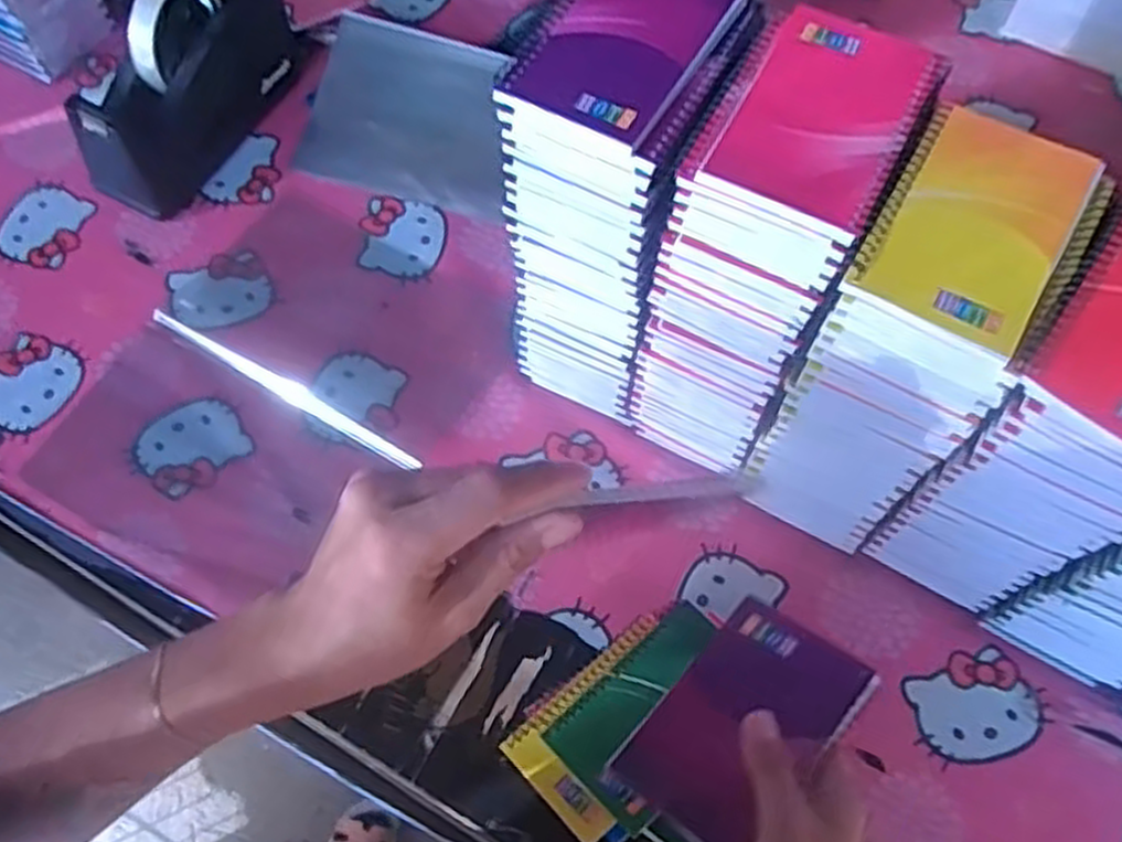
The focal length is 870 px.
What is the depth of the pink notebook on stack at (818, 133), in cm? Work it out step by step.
Edges: (861, 23), (767, 200)
Real span ≈ 9.8 cm
Apparent span = sqrt((861 - 767)^2 + (200 - 23)^2) = 200 px
Depth = focal length * real span / apparent span = 870 * 9.8 / 200 = 42.6 cm
